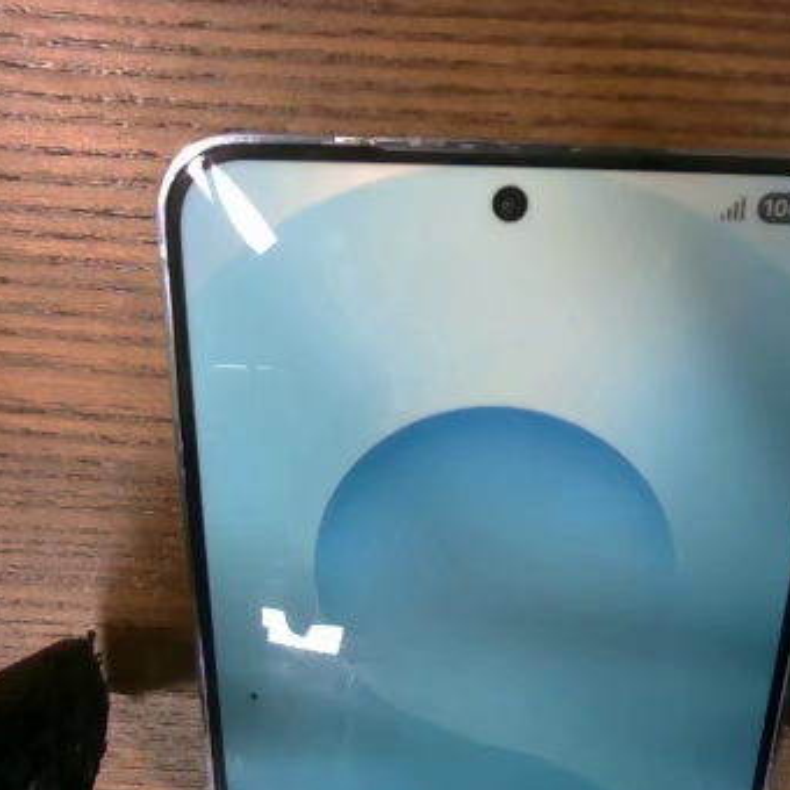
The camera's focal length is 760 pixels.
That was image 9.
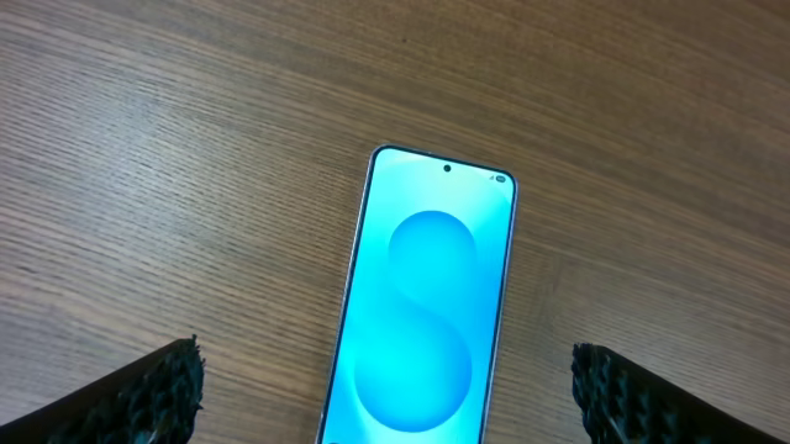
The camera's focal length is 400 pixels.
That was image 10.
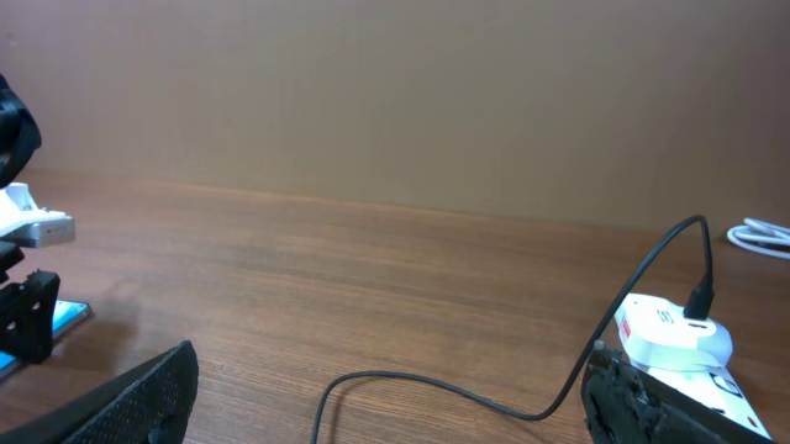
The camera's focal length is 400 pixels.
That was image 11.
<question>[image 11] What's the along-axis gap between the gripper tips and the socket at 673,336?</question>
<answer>16.3 centimetres</answer>
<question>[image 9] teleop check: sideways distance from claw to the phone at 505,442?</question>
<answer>right 0.5 centimetres</answer>
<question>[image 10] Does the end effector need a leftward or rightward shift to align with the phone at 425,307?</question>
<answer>right</answer>
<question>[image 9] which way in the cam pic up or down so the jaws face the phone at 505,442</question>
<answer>up</answer>
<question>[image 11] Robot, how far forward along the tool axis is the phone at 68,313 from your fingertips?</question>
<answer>23.8 centimetres</answer>
